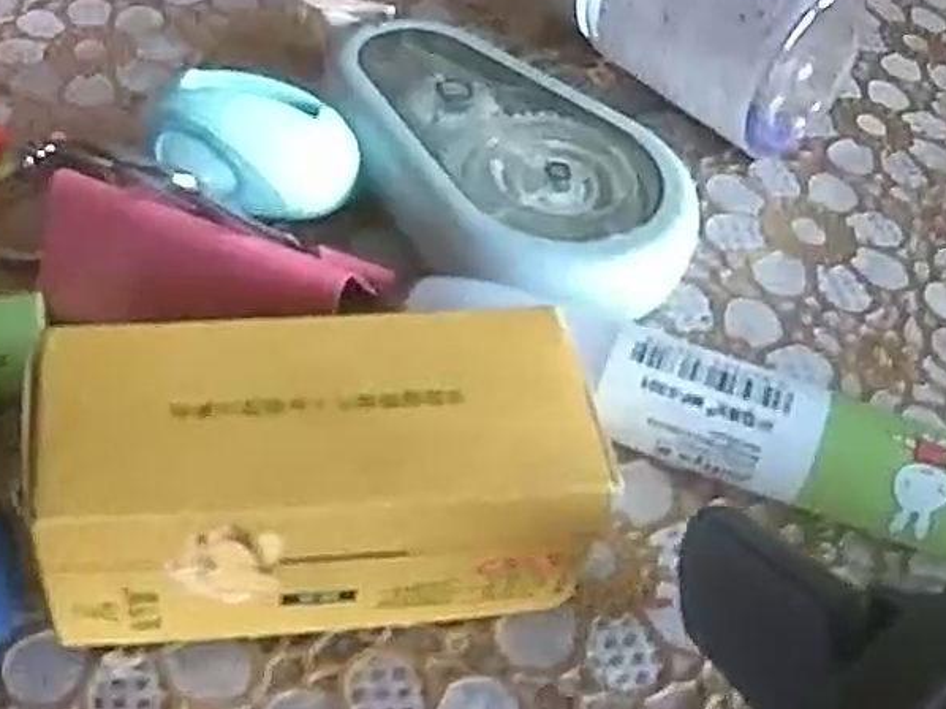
> Where in the image can you see the yellow box?
(314, 472)
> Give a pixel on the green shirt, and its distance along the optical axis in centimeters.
The camera can't see the green shirt from here.
